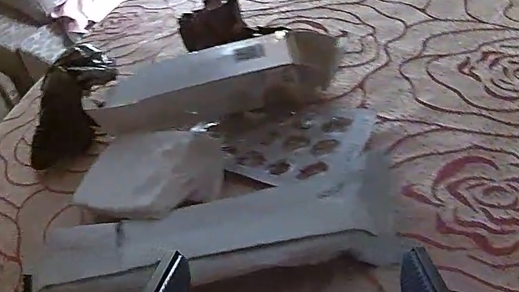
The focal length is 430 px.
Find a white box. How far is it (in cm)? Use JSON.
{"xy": [217, 87], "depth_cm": 19.5}
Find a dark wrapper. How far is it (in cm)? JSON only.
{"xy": [64, 115], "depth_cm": 21.3}
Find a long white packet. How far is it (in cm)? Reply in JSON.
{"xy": [217, 240], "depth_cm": 14.7}
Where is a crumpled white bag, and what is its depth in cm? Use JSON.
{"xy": [154, 177], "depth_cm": 17.0}
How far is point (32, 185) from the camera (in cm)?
21.9
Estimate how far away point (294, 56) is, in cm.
20.0
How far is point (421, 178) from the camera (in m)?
0.179
